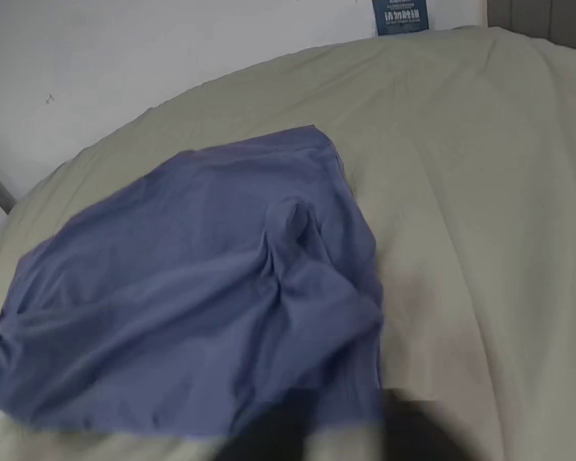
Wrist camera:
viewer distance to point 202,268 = 0.215 meters.
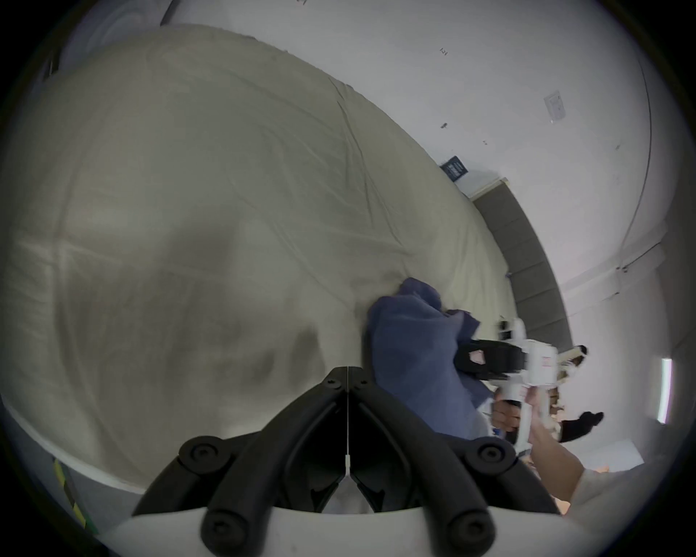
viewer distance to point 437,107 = 0.757 meters.
